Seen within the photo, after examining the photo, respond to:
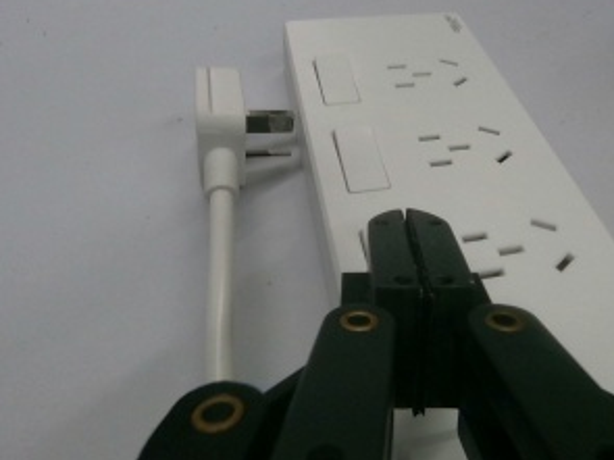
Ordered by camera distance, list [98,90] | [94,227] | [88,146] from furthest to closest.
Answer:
[98,90], [88,146], [94,227]

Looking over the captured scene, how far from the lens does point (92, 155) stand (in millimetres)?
189

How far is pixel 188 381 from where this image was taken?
0.132 meters

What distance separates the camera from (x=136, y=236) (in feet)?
0.537

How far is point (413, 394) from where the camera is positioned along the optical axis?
78 millimetres

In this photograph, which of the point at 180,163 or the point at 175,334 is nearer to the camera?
the point at 175,334

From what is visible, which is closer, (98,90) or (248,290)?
(248,290)

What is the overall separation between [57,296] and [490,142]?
0.151 meters

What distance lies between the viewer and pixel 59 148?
0.627 feet

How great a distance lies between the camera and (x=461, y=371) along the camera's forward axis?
0.075m

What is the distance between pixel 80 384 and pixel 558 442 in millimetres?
127

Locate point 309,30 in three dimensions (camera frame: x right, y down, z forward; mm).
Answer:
(1, -88, 198)

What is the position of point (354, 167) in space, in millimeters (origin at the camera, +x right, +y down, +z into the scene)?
(16, -20, 146)

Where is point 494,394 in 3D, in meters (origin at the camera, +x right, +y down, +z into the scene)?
(0.026, 0.022, 0.059)

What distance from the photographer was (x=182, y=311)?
0.146 meters

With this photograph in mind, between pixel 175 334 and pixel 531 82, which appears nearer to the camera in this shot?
pixel 175 334

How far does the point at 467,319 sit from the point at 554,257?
0.234ft

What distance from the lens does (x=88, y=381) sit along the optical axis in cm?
13.4

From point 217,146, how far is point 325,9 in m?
0.147

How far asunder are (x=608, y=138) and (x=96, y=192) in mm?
215

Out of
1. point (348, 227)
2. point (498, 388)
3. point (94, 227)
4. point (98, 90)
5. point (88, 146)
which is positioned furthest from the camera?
point (98, 90)

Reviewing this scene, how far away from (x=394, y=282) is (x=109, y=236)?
0.390ft

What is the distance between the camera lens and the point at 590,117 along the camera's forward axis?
7.75 inches
